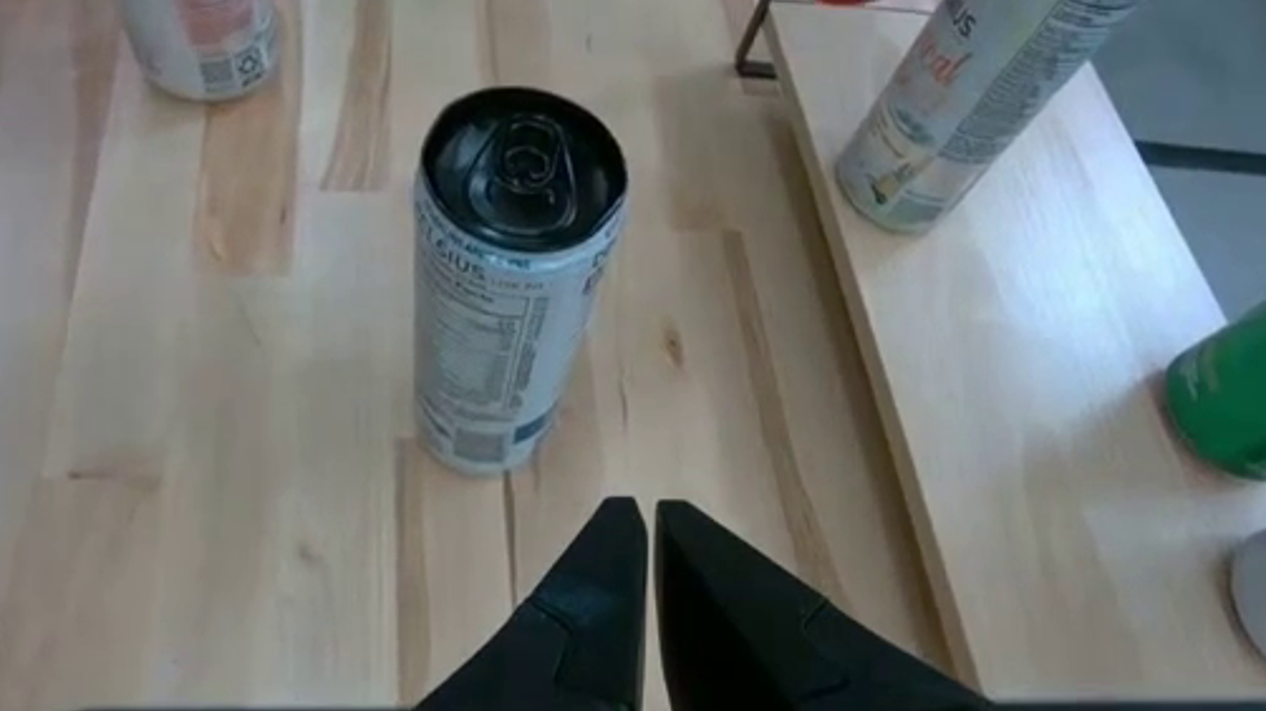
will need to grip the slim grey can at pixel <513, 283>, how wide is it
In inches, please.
Side to side, the width of the slim grey can at pixel <513, 283> is about 2.0 inches.
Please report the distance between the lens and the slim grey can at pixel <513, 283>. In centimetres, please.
In camera coordinates, the slim grey can at pixel <513, 283> has a depth of 21.5 centimetres.
